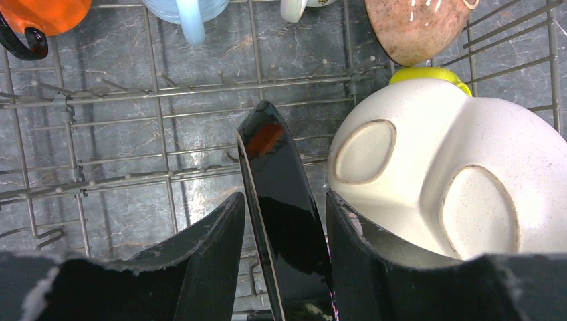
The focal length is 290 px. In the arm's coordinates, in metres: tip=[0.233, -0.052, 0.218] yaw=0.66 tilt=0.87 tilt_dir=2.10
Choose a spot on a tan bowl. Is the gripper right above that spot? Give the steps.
Tan bowl: pixel (416, 25)
Where the gripper would land: (284, 197)
Offset right in the image ≈ 0.128 m
Offset up in the image ≈ 0.134 m
Image right, in the arm's axes = (cos(yaw), sin(yaw)) = (cos(0.66), sin(0.66)) = (0.790, 0.613)
Image up, in the arm's axes = (-sin(yaw), cos(yaw)) = (-0.613, 0.790)
Move = offset right × image right + offset up × image up = 0.128 × (0.790, 0.613) + 0.134 × (-0.613, 0.790) = (0.019, 0.184) m
Goal = tip + move = (0.233, -0.052) + (0.019, 0.184) = (0.252, 0.132) m
Length of the move = √(0.019² + 0.184²) = 0.185 m
Lined up (within 0.02 m)? 0.185 ≥ 0.02, so no
